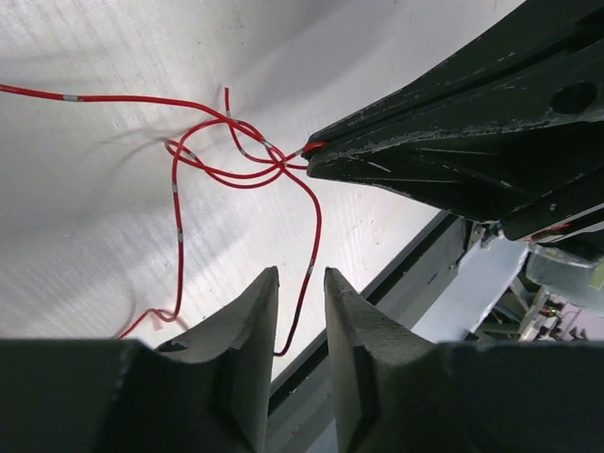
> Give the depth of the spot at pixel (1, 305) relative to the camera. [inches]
The spot at pixel (1, 305) sits about 4.6 inches away.
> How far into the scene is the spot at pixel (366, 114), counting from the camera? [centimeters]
About 12.4 centimeters.
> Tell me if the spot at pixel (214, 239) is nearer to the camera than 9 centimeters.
no
